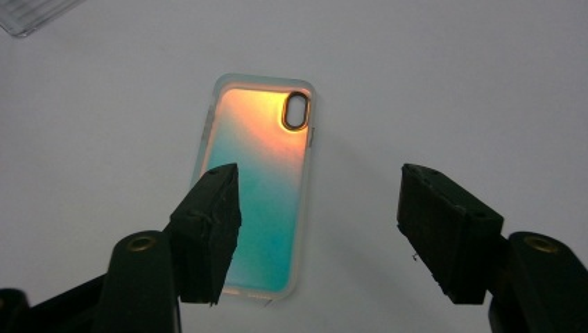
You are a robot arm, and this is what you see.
(1) The spot at pixel (x=390, y=21) to the spot at pixel (x=493, y=104), how far? In cm, please.
Solution: 10.4 cm
(2) How much distance separates the camera from the spot at pixel (x=559, y=90)? In cm, please.
Solution: 22.9 cm
(3) In terms of distance to the camera, which is greater: the spot at pixel (x=158, y=132) or the spot at pixel (x=208, y=286)?
Solution: The spot at pixel (x=158, y=132)
(4) What's the distance from my viewpoint to the spot at pixel (x=150, y=118)? In cm, please.
Solution: 21.4 cm
(5) Between the spot at pixel (x=390, y=21) and the spot at pixel (x=380, y=276), what's closest to the camera?
Solution: The spot at pixel (x=380, y=276)
(6) Say the depth of the spot at pixel (x=493, y=104). In cm, please.
Solution: 22.4 cm
